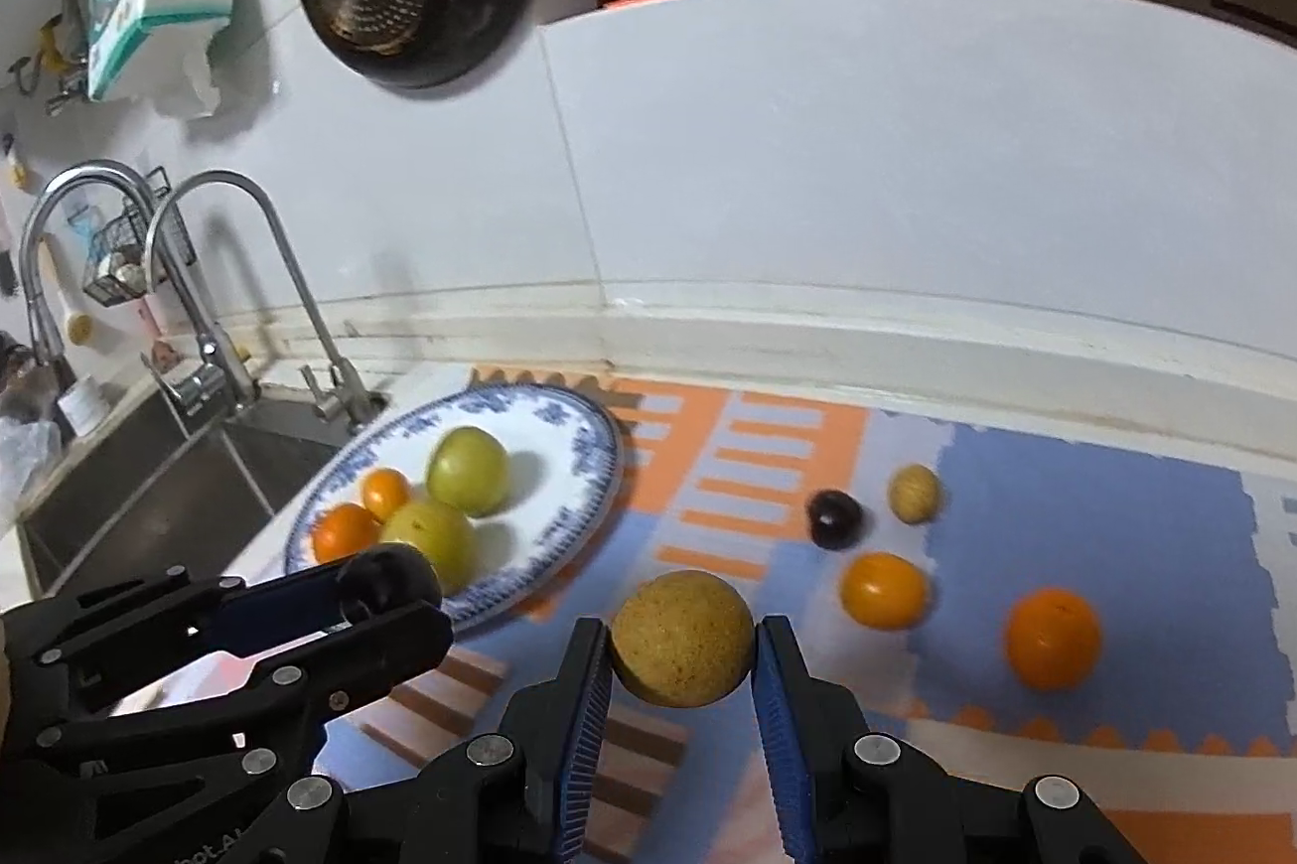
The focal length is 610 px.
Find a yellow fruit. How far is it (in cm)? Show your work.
Location: (684, 636)
Edge pixels: (613, 639), (753, 639)
Size in pixels = 753 - 613 = 140 px
Real size ≈ 2.7 cm
Depth = focal length * real size / size in pixels = 610 * 2.7 / 140 = 11.8 cm
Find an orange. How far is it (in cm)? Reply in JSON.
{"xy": [1055, 631], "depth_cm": 18.8}
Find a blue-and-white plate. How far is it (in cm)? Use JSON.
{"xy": [563, 443], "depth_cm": 36.7}
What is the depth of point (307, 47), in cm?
35.2
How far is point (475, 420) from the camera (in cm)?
40.8
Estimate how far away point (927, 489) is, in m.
0.269
